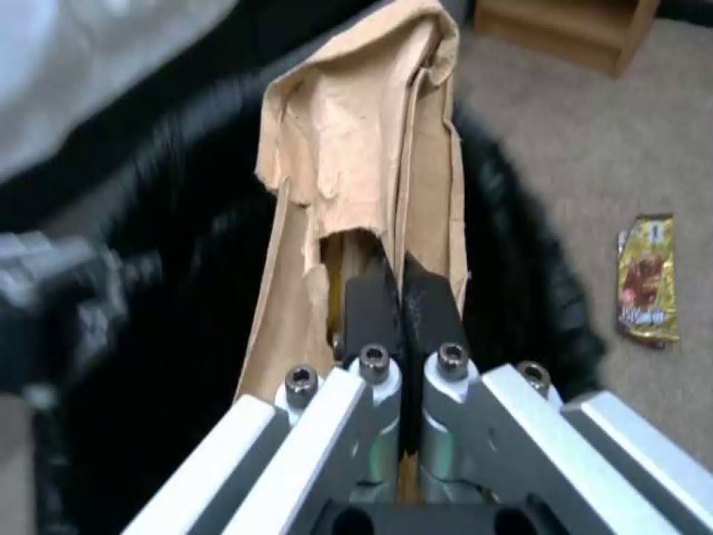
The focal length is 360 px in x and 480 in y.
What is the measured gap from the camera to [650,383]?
1.622 feet

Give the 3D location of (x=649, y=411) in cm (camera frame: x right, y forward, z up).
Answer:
(38.7, 47.5, -14.3)

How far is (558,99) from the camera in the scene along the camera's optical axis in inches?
33.42

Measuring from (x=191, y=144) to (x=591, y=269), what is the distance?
62.7 centimetres

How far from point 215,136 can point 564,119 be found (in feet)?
2.746

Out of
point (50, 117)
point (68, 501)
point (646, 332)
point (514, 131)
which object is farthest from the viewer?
point (514, 131)

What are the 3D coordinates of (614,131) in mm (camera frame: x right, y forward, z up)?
(555, 774, 221)

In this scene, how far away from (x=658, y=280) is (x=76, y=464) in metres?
0.715

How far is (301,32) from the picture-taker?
67.0 cm

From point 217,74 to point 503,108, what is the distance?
0.628 metres

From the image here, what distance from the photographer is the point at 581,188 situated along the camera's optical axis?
0.694 meters

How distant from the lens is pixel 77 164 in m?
0.483

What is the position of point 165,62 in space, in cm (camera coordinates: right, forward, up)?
(-27.0, 50.7, 21.7)

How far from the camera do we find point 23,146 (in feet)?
1.317

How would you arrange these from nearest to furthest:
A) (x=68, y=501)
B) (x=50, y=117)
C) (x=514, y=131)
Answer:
(x=68, y=501), (x=50, y=117), (x=514, y=131)

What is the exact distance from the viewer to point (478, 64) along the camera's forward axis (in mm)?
956

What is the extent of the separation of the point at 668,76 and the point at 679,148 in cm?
23.0

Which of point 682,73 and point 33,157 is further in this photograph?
point 682,73

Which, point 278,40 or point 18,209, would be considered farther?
point 278,40

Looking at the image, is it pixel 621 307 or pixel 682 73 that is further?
pixel 682 73

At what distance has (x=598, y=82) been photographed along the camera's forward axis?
2.861 feet

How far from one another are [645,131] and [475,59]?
16.19 inches

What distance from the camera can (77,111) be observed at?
0.434m
